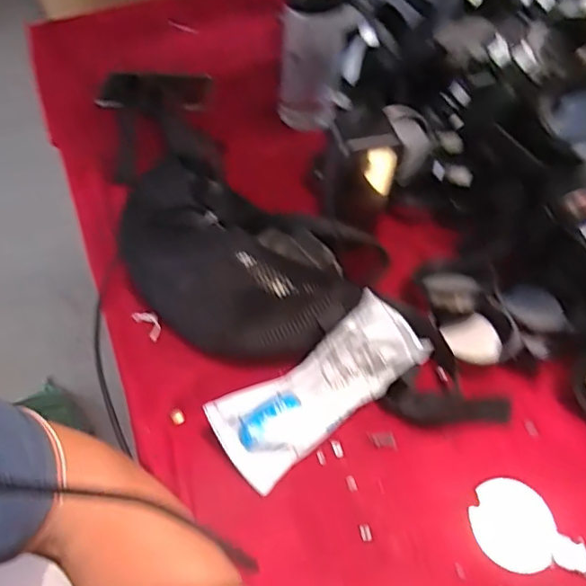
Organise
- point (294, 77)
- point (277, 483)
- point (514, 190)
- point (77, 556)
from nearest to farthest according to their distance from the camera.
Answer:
point (77, 556)
point (277, 483)
point (514, 190)
point (294, 77)

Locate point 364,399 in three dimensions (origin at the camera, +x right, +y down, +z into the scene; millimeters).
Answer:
(57, 87, 452)

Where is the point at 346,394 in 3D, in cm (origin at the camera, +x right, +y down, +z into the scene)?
(4.2, 8.2, 44.6)

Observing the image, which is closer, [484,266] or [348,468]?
[348,468]

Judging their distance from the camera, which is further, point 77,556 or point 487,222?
point 487,222

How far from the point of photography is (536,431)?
1.505 ft

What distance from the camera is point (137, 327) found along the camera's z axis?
49.9 centimetres

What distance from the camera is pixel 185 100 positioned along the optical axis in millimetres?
703

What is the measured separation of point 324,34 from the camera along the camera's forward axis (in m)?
0.67

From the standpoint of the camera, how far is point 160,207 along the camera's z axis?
522 mm

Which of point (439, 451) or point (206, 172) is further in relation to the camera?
point (206, 172)

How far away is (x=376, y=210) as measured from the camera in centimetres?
53.9

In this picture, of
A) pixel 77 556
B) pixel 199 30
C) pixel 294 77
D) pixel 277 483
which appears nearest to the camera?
pixel 77 556

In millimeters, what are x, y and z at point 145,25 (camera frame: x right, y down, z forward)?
(-234, -418, 843)

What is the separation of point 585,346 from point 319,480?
254 millimetres

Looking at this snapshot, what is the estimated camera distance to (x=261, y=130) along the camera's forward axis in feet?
2.37

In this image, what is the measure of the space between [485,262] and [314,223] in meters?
0.17

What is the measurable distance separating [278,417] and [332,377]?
0.06 meters

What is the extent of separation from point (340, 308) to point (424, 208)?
19.1 centimetres

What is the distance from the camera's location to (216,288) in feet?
1.62

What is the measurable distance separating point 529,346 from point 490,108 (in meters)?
0.23

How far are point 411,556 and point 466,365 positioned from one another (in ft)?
0.54

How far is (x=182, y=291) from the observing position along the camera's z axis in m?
0.50
